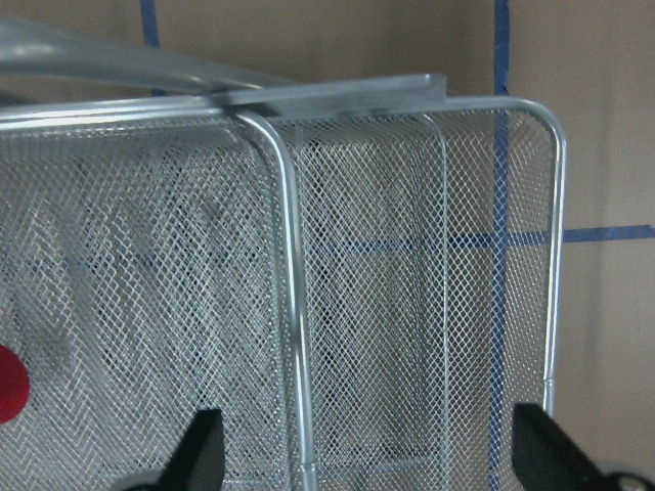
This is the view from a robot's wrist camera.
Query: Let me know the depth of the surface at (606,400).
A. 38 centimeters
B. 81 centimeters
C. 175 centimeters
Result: A
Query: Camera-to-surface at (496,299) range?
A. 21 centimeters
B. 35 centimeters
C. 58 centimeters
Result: B
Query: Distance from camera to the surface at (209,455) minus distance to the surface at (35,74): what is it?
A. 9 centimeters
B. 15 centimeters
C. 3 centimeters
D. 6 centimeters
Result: C
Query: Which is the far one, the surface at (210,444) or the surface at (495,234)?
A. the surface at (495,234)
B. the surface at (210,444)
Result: A
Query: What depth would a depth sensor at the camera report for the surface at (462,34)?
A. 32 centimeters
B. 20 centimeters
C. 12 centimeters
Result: A
